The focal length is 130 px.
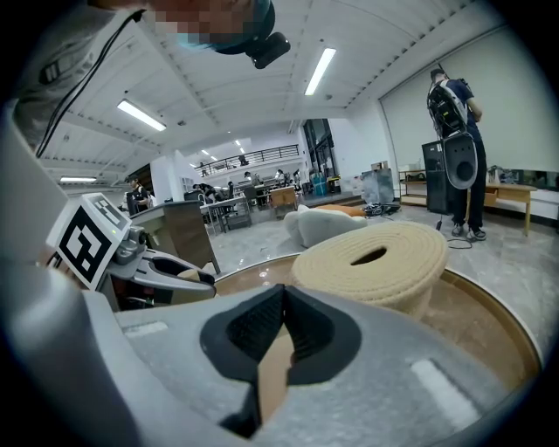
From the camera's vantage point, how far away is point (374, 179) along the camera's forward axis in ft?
8.666

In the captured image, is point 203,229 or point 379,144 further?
point 379,144

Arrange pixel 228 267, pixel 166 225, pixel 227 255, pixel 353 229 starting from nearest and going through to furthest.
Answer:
pixel 166 225
pixel 353 229
pixel 228 267
pixel 227 255

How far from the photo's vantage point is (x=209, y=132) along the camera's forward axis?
9.834 feet

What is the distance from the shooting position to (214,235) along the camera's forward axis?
329.4 cm

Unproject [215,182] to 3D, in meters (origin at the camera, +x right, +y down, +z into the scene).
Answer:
(-3.267, -1.873, 5.841)

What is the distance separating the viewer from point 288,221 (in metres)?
1.443

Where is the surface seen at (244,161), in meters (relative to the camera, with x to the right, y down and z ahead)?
(-1.825, -2.776, 5.788)

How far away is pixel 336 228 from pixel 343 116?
13.970 ft

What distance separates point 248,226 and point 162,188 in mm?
3259

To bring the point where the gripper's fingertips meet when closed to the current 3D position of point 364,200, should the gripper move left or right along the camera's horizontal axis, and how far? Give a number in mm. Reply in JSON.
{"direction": "right", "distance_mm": 2234}

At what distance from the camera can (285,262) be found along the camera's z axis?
1.208 ft

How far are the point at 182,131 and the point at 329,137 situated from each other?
548.7 centimetres

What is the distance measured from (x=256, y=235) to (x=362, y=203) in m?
2.808

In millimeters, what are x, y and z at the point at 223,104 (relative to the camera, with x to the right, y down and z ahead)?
(-1243, -2429, 2076)

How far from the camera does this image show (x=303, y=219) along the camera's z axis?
3.989ft

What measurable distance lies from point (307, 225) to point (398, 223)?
40.69 inches

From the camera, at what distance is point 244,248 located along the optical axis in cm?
195.4

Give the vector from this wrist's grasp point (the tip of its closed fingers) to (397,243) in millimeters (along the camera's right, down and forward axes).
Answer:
(165, -22, 39)

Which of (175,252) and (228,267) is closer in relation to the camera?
(175,252)

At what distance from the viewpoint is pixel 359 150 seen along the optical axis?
3491 mm

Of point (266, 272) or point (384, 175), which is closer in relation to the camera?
point (266, 272)

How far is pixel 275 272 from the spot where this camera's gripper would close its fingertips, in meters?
0.259

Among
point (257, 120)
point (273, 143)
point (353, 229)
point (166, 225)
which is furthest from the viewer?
point (273, 143)

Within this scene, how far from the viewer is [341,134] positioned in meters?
3.990

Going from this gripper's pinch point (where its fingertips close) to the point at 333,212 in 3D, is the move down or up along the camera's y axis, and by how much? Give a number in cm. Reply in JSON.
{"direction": "up", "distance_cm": 12.2}

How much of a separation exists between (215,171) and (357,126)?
619.4cm
